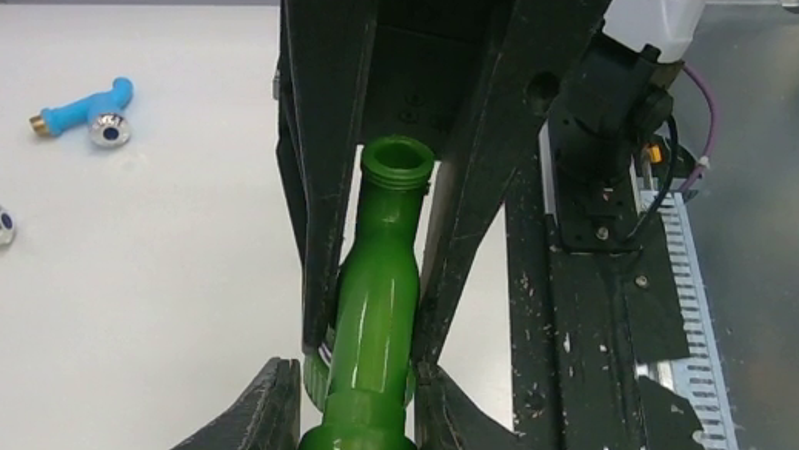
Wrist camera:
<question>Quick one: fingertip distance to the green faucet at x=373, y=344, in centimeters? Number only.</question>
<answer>1.4</answer>
